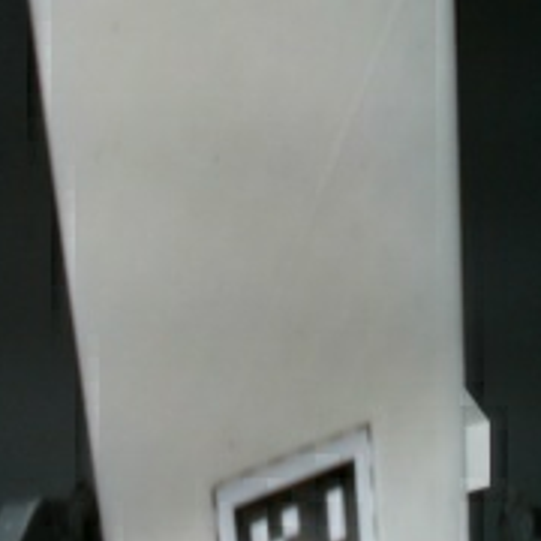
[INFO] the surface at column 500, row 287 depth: 26 centimetres
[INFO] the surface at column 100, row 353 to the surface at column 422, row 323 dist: 5 centimetres
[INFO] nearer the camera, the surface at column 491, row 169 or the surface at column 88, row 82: The surface at column 88, row 82
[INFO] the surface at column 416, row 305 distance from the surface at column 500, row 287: 21 centimetres
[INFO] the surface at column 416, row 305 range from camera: 8 centimetres
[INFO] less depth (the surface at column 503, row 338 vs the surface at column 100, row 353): The surface at column 100, row 353
